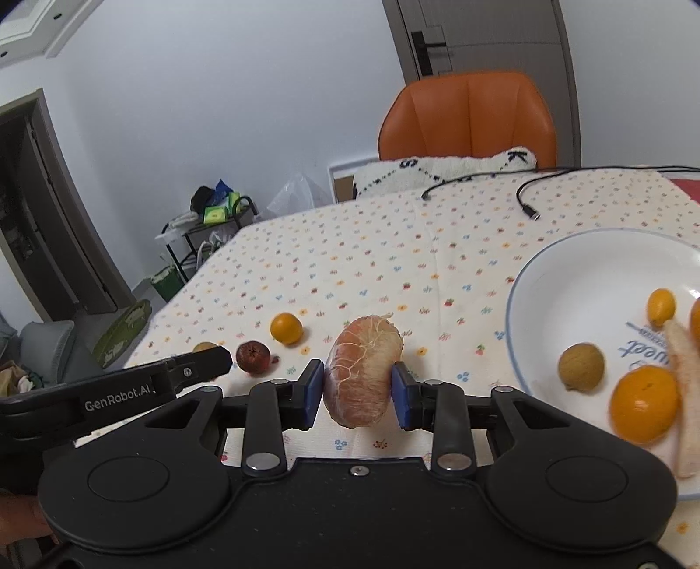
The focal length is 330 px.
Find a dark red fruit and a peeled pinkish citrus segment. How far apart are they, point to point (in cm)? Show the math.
Dark red fruit: pixel (253, 357), depth ≈ 22.7 cm
Peeled pinkish citrus segment: pixel (362, 372), depth ≈ 12.7 cm
Difference across the image ≈ 8.1 cm
Depth difference = 22.7 - 12.7 = 10.0 cm
Distance = √(difference across the image² + depth difference²) = √(8.1² + 10.0²) = 12.9 cm
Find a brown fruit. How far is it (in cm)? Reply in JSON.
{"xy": [580, 367], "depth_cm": 13.6}
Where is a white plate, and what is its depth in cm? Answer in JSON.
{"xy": [568, 272], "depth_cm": 19.6}
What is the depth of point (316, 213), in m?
0.492
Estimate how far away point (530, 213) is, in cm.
32.0
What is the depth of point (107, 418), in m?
0.102
